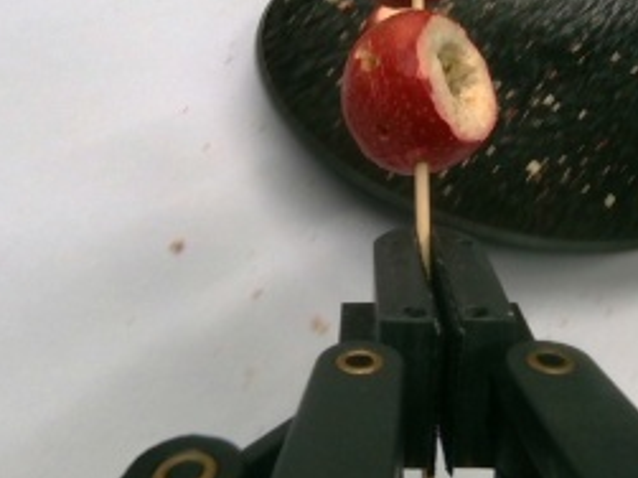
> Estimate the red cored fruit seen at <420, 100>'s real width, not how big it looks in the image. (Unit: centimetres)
2.5
